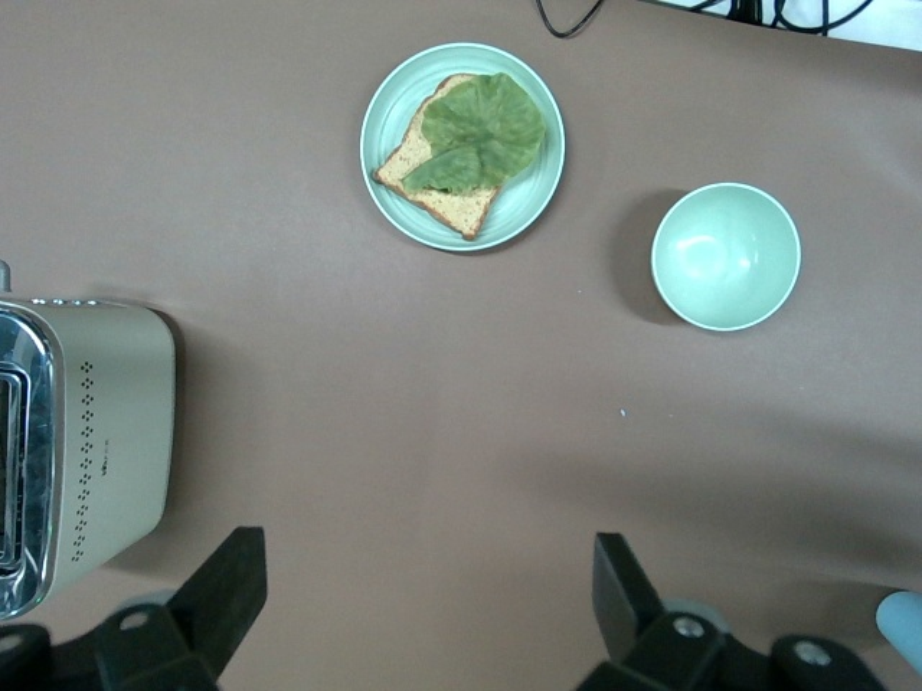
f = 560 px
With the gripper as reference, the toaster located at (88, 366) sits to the left.
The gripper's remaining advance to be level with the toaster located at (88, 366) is 285 millimeters.
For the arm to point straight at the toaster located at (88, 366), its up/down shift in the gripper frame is 26 millimeters up.
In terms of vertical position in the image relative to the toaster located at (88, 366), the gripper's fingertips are further down.
